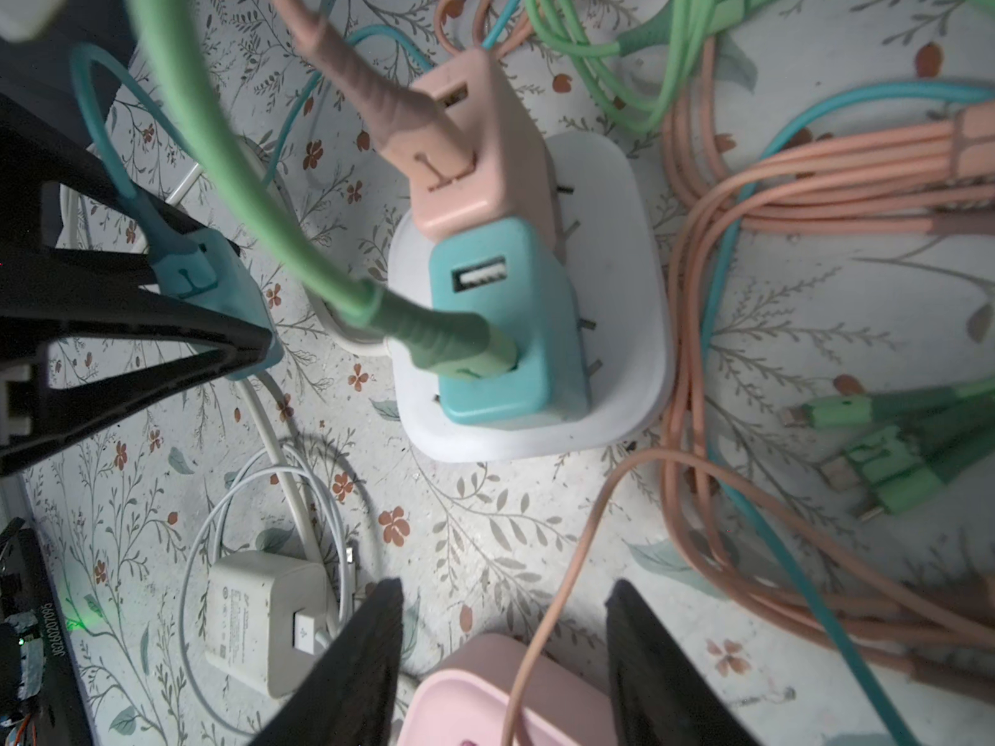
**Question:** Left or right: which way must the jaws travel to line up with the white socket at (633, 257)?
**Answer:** Right.

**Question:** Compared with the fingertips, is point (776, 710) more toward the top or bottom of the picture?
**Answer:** Bottom.

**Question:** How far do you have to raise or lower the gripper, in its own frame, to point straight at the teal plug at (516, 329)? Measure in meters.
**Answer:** Up: 0.055 meters.

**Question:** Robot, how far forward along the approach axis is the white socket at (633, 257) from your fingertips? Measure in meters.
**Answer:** ~0.059 meters.

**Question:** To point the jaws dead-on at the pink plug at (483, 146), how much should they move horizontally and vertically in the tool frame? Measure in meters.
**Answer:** Left: 0.003 meters, up: 0.086 meters.

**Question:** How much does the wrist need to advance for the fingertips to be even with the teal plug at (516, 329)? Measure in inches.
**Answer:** ~0.7 inches.

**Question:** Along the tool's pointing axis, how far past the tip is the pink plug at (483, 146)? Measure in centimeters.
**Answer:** ~4.1 centimeters.

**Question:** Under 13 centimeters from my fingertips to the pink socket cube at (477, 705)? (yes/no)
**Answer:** Yes.

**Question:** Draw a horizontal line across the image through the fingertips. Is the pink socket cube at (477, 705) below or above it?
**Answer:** Below.

